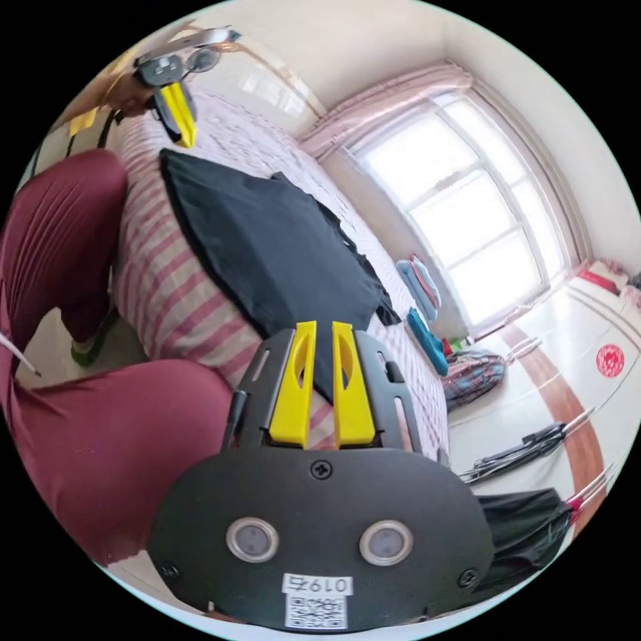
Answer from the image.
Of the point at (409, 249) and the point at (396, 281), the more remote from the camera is the point at (409, 249).
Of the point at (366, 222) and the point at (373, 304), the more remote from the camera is the point at (366, 222).
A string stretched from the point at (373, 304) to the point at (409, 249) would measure 1.96 meters.
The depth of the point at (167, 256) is 0.19 meters.
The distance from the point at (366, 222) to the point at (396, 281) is 1.20 meters.
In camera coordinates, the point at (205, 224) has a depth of 0.22 meters.
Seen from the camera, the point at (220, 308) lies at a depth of 0.21 meters.
